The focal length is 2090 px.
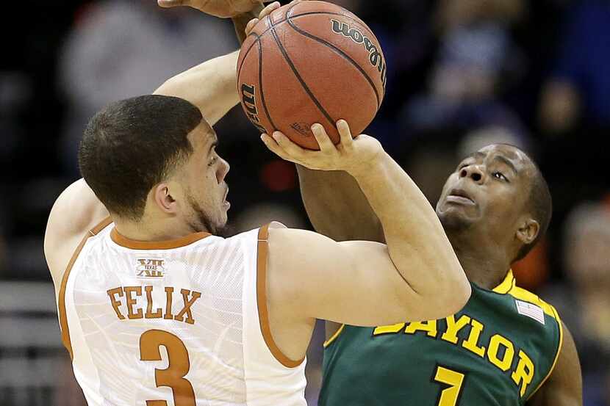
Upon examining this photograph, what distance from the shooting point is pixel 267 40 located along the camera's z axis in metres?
7.62

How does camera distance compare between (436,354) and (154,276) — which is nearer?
(154,276)

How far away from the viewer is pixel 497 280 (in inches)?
390

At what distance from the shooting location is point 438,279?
7.24m

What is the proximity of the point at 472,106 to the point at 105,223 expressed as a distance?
11344 millimetres

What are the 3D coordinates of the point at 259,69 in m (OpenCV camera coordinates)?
(-0.16, -0.48, 7.56)

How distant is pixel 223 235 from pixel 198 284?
0.71 meters

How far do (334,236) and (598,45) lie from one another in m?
12.3

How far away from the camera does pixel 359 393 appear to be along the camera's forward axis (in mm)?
9145

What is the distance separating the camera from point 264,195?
64.5ft

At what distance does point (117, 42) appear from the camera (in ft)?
66.8

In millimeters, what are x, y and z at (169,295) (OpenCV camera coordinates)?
(-486, 332, 7492)

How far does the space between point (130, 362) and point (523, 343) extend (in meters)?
2.44

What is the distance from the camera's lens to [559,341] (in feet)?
31.5

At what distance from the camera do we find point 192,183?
25.4 ft

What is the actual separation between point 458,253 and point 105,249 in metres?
2.41

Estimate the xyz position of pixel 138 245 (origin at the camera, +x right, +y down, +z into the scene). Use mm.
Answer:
(-614, 157, 7703)

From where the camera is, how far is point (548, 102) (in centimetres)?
2058

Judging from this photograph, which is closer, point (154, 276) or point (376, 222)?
point (154, 276)

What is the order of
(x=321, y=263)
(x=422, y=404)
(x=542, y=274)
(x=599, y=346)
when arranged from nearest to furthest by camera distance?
(x=321, y=263) < (x=422, y=404) < (x=599, y=346) < (x=542, y=274)

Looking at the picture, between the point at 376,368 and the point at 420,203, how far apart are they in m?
1.97

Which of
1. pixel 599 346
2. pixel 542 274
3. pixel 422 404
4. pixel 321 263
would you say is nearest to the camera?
pixel 321 263

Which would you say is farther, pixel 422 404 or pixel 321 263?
pixel 422 404
